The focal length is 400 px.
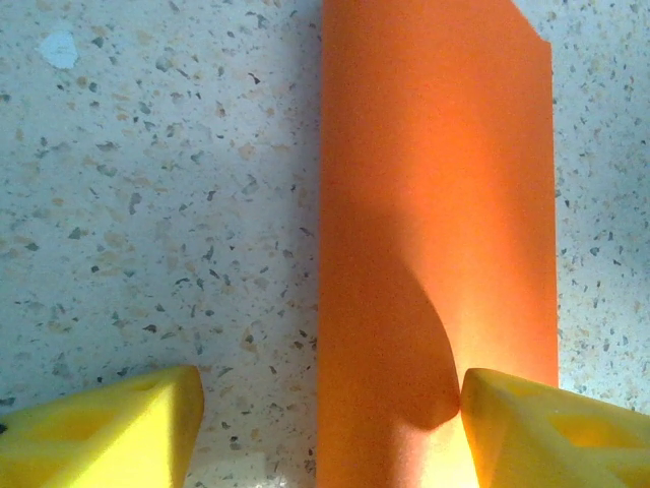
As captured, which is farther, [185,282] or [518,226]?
[518,226]

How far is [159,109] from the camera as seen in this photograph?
0.093 m

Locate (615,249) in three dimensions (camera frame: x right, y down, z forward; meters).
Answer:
(0.107, 0.002, 0.143)

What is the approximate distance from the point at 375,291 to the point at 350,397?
25mm

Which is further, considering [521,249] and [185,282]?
[521,249]

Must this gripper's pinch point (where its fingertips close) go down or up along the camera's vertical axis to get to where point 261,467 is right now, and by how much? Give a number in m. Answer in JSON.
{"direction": "down", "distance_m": 0.022}

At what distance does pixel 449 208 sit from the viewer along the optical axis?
0.097 metres

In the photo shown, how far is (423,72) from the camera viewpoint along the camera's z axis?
0.095 metres

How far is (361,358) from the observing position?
92 millimetres

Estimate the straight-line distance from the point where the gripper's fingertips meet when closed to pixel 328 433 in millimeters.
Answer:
12

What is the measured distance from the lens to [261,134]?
10.1 centimetres

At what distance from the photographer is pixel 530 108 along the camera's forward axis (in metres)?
0.123

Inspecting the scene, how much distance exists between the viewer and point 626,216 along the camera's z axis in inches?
5.73

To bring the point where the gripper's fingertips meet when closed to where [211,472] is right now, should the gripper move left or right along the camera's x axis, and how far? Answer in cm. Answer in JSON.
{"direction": "left", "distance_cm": 2.9}

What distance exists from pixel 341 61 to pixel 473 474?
107 millimetres

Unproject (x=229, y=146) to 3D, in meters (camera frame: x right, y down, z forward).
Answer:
(-0.024, -0.024, 0.098)

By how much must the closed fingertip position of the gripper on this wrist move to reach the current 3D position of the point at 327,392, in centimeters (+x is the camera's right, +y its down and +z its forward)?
(-0.1, 0.2, 0.3)

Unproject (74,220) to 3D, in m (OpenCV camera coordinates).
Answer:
(-0.056, -0.005, 0.087)

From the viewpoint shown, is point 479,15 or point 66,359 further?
point 479,15

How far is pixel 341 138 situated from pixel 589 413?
0.075 m

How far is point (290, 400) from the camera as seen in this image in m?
0.102

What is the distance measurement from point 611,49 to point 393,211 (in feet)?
0.403

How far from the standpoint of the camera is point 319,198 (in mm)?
106

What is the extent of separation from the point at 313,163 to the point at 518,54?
7.4 centimetres
